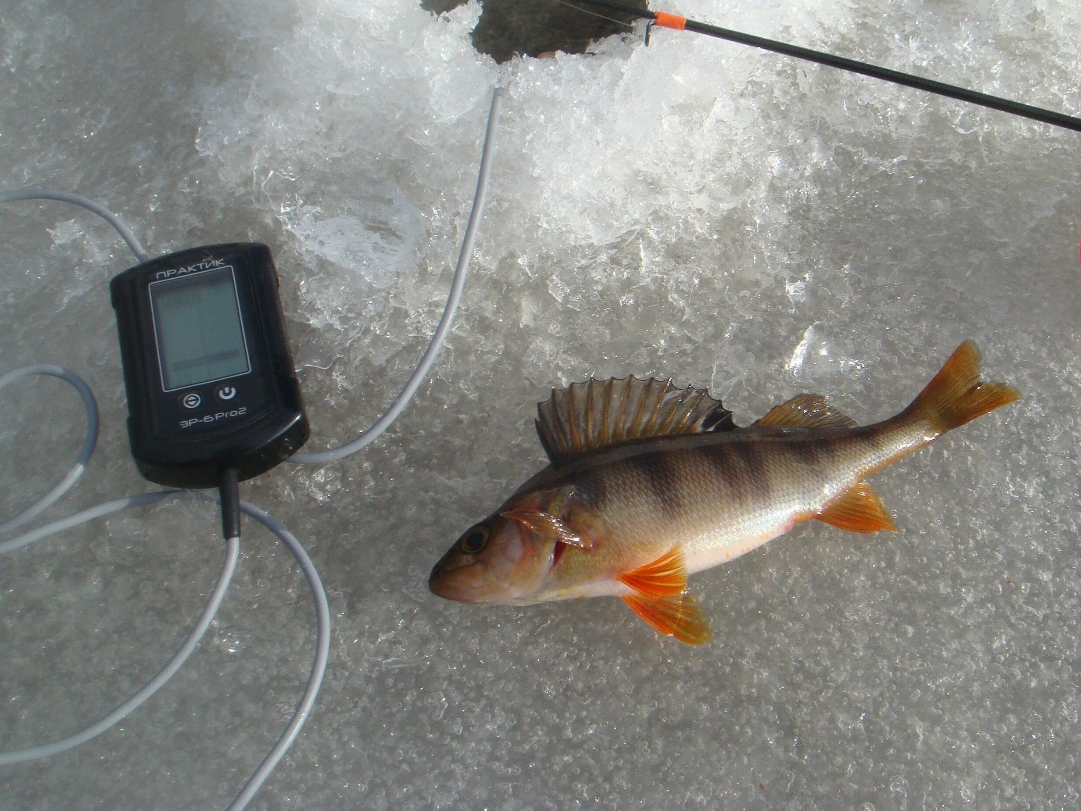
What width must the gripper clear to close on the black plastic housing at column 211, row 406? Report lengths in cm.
About 6.7cm.

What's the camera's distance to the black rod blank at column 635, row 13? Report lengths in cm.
About 44.8cm.

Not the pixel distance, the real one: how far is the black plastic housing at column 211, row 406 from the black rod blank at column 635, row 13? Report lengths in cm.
About 25.3cm.

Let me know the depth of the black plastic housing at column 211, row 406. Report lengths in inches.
About 15.2in.

